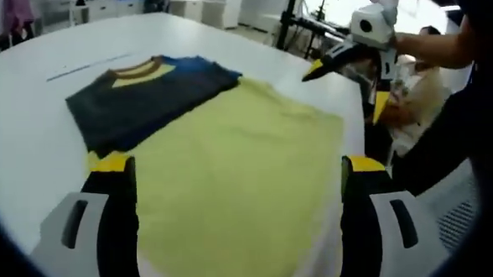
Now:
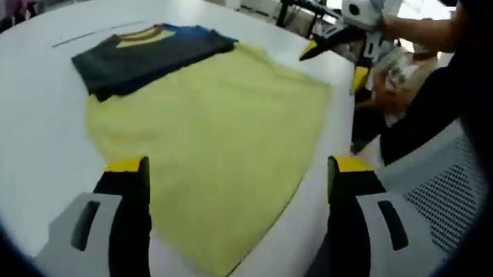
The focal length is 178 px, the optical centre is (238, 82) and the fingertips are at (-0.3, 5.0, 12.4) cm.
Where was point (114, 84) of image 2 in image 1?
[113, 138]
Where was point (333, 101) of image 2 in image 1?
[345, 134]
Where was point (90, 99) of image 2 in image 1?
[90, 156]
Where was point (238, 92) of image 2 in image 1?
[248, 141]
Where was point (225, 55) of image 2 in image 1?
[230, 93]
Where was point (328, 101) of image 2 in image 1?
[340, 137]
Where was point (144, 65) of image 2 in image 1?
[144, 112]
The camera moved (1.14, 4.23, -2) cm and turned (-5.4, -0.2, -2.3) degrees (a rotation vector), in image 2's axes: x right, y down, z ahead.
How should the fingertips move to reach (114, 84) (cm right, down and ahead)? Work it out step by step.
Same point in image 1: (113, 138)
Lens distortion: too large to triangulate
Depth ≈ 19.3 cm
Right of the camera ≈ -16.2 cm
Down from the camera ≈ 0.3 cm
From the fingertips = (right, down, depth) - fingertips = (-16.2, 0.3, 19.3) - (-0.3, 5.0, 12.4) = (-15.9, -4.7, 6.9) cm
Is that point where the fingertips would close? no
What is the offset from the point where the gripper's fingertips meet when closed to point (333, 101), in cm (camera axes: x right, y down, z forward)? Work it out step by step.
Same point in image 1: (345, 134)
Lens distortion: too large to triangulate
Depth ≈ 30.6 cm
Right of the camera ≈ 18.2 cm
Down from the camera ≈ 3.6 cm
From the fingertips = (right, down, depth) - fingertips = (18.2, 3.6, 30.6) - (-0.3, 5.0, 12.4) = (18.5, -1.4, 18.2) cm
Is that point where the fingertips would close? no
